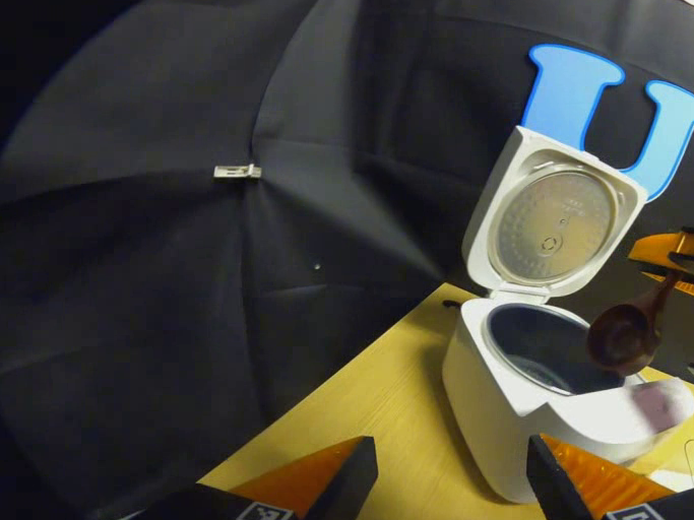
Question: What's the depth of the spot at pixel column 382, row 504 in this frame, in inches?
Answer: approximately 9.6 in

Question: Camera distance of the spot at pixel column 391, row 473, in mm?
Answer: approximately 286 mm

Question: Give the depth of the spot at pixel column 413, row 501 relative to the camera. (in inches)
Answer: approximately 9.8 in

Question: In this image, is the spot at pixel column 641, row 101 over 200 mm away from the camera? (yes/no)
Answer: yes

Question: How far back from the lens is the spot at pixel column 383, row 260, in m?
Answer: approximately 0.784 m

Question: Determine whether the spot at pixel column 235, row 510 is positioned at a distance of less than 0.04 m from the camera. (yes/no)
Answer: no

